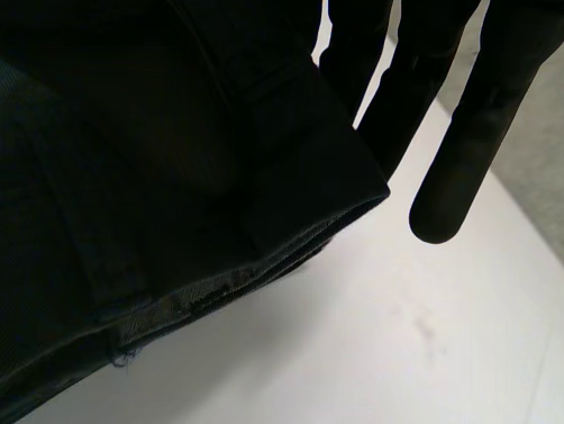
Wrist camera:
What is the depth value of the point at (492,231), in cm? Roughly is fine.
Roughly 50 cm.
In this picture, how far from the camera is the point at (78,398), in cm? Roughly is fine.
Roughly 17 cm.
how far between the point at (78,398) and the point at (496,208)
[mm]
Roughly 524 mm.
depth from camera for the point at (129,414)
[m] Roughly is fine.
Roughly 0.18 m.
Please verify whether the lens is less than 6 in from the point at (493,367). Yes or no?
No.
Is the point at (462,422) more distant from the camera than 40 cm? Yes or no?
No.
